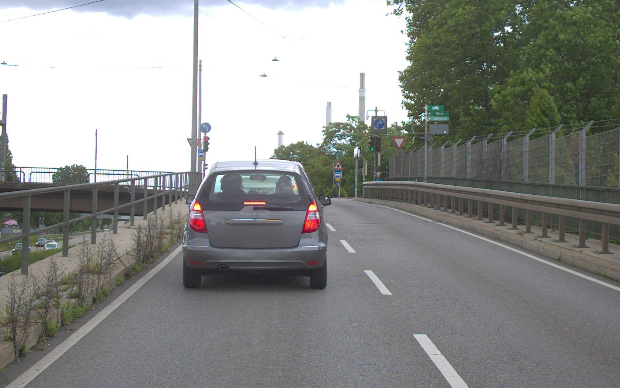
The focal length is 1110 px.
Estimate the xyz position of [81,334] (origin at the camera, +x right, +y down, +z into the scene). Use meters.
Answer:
(-2.07, 1.31, 10.09)

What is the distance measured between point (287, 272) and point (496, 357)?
4.18 m

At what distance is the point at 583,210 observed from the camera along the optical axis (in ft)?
63.2

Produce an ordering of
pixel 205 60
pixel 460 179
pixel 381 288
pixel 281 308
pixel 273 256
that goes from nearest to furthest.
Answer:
pixel 281 308, pixel 273 256, pixel 381 288, pixel 460 179, pixel 205 60

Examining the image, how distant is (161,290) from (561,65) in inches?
1113

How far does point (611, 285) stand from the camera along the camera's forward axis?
48.8 feet

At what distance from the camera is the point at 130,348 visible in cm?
939

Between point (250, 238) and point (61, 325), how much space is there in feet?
12.1

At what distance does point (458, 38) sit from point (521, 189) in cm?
1676

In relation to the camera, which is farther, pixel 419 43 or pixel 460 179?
pixel 419 43

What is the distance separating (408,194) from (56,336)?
115 ft

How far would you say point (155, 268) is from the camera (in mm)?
16111

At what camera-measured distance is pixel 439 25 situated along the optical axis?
4482 centimetres

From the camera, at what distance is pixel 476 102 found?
49562mm

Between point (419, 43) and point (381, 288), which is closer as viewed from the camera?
point (381, 288)

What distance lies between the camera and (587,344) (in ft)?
32.5

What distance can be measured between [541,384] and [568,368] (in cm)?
65

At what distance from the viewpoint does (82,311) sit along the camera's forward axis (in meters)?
10.7

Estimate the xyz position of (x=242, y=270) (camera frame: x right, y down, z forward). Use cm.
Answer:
(-77, 93, 1293)

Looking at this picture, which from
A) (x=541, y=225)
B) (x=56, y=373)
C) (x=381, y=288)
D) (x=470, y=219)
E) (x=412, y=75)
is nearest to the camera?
(x=56, y=373)

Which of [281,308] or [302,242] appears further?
[302,242]

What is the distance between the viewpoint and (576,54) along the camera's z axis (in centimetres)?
3929

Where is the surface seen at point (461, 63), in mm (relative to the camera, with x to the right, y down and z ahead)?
(6117, -5000, 44022)
